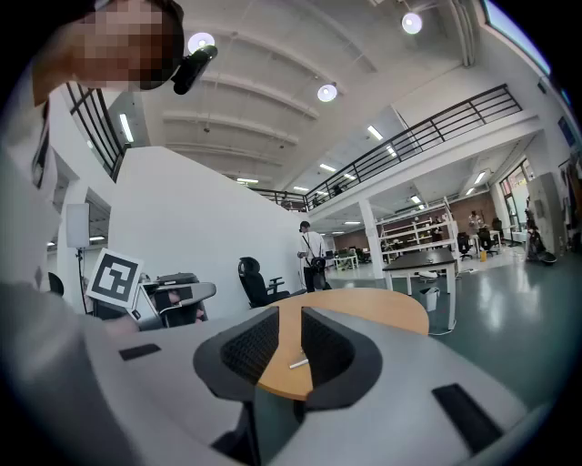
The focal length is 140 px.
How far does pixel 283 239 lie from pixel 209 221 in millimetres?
1660

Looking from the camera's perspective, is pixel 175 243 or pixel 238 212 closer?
pixel 175 243

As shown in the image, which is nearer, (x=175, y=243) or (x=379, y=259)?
(x=175, y=243)

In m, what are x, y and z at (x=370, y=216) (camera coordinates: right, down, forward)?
(2.499, -0.652, 3.905)

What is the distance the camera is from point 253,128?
439.2 cm

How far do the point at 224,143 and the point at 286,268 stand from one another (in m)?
5.57

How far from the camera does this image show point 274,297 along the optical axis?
2.31 meters

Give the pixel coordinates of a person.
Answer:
(312, 248)

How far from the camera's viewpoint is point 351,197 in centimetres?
433.2

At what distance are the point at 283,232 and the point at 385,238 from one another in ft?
10.84

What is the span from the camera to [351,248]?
709.4 centimetres

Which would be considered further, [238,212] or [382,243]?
[382,243]

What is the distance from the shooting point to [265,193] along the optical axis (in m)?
5.25

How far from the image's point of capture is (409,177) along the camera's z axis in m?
2.83

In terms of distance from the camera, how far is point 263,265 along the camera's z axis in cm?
273.7

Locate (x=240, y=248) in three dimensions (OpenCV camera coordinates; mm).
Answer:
(-926, 204, 2492)

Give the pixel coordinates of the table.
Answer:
(364, 305)

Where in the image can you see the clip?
(299, 362)

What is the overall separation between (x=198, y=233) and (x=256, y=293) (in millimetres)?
1485

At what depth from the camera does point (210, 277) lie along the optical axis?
2024 mm
